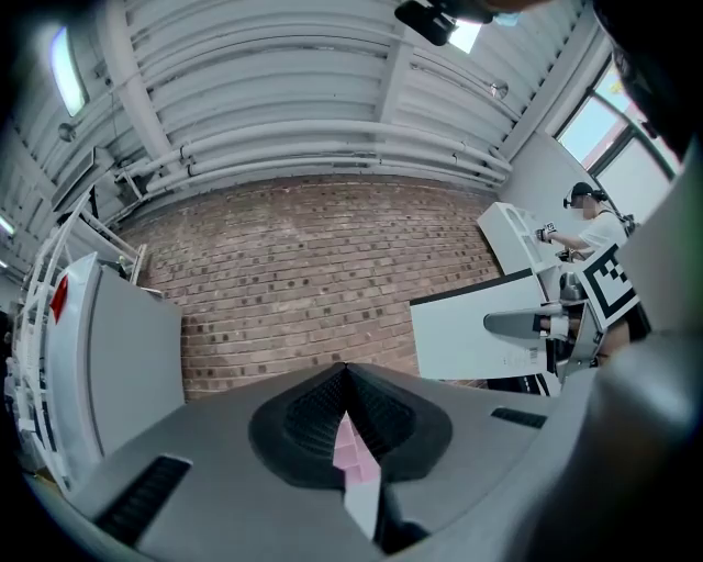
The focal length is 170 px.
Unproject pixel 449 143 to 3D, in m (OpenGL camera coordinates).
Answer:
(0.895, 1.258, -1.106)

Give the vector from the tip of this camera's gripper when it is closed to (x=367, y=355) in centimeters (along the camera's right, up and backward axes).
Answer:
(7.6, -32.2, -69.3)

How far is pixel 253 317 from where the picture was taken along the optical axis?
78.4 centimetres

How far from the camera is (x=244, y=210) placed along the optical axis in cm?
103.6

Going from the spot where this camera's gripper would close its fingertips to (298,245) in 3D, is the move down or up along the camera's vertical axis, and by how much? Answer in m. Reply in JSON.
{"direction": "up", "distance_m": 0.278}

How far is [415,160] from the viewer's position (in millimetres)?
1307

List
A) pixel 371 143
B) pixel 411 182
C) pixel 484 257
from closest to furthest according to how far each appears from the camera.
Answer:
pixel 371 143
pixel 484 257
pixel 411 182

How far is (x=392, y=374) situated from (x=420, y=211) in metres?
1.465

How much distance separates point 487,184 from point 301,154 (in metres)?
2.388

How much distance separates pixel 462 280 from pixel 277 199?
1499mm

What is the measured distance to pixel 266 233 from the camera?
0.986 meters

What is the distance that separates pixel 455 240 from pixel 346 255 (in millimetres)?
926

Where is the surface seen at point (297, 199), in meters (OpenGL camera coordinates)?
(-0.402, 0.619, -1.134)

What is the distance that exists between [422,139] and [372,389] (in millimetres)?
1696

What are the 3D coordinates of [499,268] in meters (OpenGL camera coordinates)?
(1.337, 0.121, -1.201)

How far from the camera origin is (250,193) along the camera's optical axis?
3.633ft

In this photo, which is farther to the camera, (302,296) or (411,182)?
(411,182)

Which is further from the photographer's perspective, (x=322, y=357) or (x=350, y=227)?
(x=350, y=227)

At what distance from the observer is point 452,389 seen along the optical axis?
2.38 inches

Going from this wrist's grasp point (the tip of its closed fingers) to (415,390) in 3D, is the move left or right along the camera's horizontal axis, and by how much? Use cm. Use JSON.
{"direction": "right", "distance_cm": 2.1}

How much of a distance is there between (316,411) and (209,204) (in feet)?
5.319

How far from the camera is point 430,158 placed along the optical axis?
48.86 inches

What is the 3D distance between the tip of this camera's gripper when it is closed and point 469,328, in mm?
181

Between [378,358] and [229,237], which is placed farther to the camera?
[229,237]

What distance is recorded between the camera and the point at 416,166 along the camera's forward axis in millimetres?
1328

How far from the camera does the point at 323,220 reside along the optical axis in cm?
108.5

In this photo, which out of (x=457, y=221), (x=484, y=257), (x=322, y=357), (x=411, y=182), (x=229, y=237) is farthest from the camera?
(x=411, y=182)
